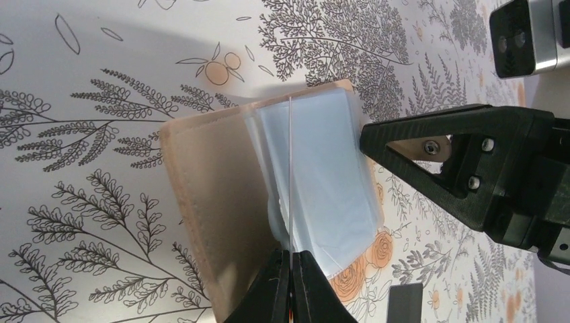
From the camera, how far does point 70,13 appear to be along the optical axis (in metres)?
0.098

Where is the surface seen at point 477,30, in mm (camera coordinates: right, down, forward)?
(241, -164, 362)

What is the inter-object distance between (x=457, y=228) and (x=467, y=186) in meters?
0.175

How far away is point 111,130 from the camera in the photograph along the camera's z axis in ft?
0.344

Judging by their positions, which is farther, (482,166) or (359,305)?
(359,305)

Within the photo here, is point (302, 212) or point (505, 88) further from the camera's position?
point (505, 88)

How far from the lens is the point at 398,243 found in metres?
0.227

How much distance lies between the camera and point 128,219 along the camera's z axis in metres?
0.108

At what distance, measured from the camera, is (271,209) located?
0.450 feet

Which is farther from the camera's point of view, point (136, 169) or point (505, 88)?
point (505, 88)

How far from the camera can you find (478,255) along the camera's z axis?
33.8 centimetres

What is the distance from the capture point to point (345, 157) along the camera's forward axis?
0.574 feet

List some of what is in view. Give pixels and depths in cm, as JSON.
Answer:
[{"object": "tan cover", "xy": [216, 194], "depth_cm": 12.1}]

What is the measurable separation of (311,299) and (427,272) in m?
0.238

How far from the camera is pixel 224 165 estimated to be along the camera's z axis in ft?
0.407

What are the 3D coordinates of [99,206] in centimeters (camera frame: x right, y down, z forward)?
(-6.6, 1.6, 10.2)

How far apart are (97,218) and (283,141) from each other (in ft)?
0.272
